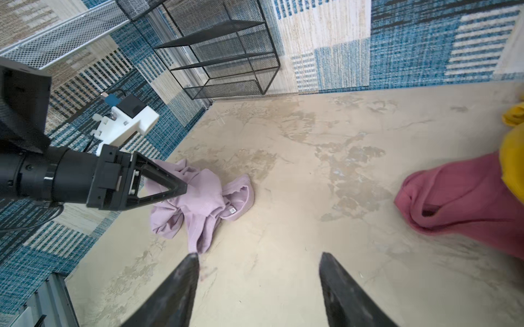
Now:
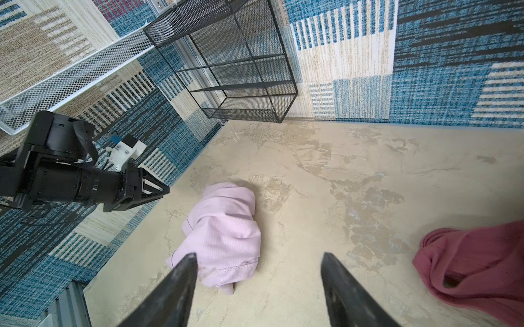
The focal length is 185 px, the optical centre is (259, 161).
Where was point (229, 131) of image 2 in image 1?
[214, 113]
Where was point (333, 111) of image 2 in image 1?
[316, 83]
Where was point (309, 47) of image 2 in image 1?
[289, 14]
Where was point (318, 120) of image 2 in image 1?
[302, 94]
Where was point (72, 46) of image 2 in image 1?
[37, 18]
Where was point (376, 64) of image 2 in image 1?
[354, 27]
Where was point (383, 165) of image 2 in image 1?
[365, 125]
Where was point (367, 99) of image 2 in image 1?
[348, 67]
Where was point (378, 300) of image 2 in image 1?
[363, 243]
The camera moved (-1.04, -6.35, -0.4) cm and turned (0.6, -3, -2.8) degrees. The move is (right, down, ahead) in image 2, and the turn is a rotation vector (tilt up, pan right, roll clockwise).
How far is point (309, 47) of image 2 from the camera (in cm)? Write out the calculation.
Match in image 1: (289, 14)
Lens distortion: small, but non-square pixels can throw off triangulation
Estimated depth ~ 45.8 cm
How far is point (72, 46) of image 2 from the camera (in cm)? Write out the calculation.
Match in image 1: (37, 18)
Lens distortion: small, but non-square pixels can throw off triangulation
Estimated depth ~ 47.6 cm
